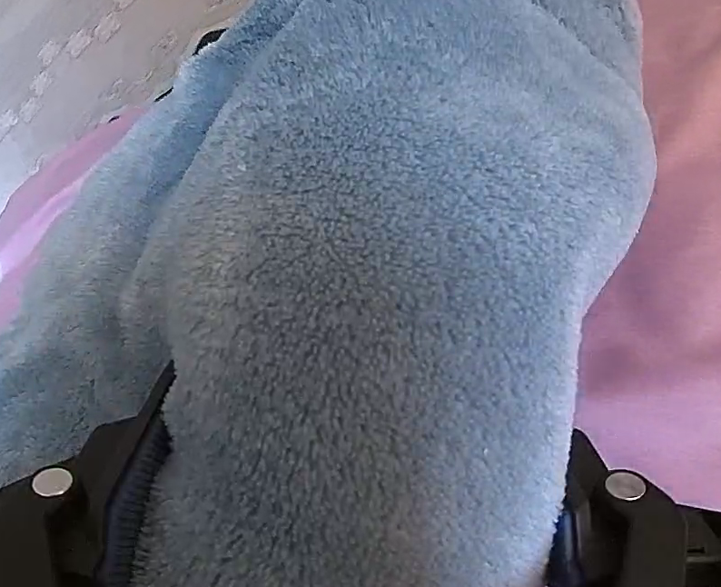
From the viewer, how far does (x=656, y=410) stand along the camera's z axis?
0.507ft

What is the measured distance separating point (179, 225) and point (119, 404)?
0.141 ft

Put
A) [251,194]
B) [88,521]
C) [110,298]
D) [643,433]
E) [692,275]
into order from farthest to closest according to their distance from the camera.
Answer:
[692,275] > [643,433] > [110,298] > [251,194] > [88,521]

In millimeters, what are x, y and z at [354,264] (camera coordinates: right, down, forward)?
(-1, -5, 91)

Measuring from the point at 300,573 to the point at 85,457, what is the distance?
4.2cm

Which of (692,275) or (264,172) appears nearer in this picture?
(264,172)

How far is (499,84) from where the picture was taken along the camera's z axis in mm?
109

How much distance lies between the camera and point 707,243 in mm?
180

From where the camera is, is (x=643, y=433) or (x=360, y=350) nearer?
(x=360, y=350)

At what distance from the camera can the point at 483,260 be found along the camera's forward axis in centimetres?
9.2

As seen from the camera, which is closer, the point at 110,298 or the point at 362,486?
the point at 362,486

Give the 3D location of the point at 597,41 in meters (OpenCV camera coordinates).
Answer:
(0.060, -0.062, 0.122)

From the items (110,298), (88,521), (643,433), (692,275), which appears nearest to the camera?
(88,521)

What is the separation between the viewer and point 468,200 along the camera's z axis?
0.10 metres

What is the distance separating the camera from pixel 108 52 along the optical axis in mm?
731

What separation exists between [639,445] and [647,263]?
2.88 inches

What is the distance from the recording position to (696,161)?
207 millimetres

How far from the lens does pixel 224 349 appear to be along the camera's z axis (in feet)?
0.31

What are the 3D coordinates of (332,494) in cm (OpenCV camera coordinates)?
(-0.4, 3.0, 8.0)

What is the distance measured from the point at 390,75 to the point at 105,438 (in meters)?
0.09

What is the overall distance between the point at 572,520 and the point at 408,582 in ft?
0.09

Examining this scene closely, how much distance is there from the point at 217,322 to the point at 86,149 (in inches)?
28.28

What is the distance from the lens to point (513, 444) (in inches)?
3.24
